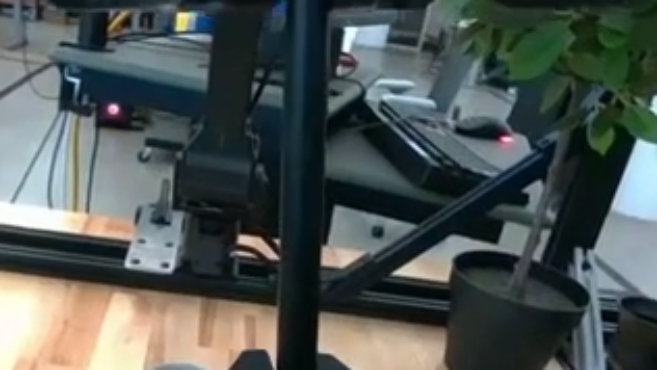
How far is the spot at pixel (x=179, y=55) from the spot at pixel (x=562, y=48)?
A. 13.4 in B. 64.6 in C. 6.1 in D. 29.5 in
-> D
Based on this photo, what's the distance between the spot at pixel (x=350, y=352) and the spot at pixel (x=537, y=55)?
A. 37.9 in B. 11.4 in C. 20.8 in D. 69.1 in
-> B
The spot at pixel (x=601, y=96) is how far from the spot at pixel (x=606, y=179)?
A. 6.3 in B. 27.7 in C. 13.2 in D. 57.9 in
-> A
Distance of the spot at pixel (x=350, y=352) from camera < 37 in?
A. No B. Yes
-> B
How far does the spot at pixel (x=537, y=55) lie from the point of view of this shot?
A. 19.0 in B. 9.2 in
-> A
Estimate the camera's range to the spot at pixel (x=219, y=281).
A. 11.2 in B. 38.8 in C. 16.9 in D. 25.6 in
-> D
